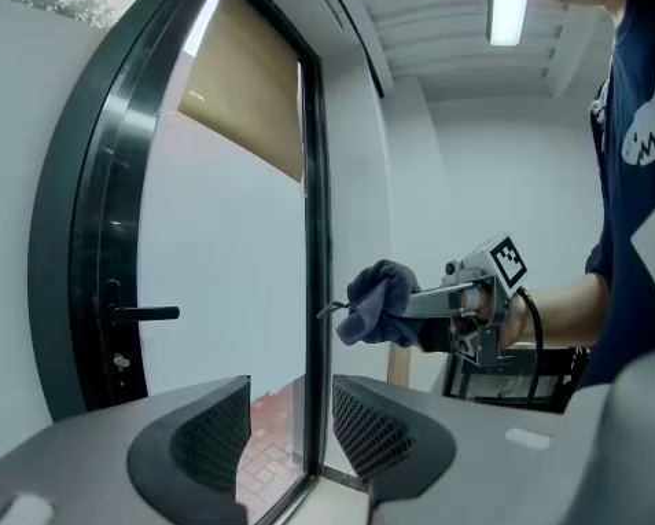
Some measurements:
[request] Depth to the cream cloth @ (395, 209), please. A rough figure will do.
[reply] Cream cloth not found
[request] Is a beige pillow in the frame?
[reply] No
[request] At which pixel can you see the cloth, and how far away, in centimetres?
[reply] (381, 301), 23cm
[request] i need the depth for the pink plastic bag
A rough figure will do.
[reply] Not found
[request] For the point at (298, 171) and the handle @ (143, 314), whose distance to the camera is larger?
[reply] The point at (298, 171)
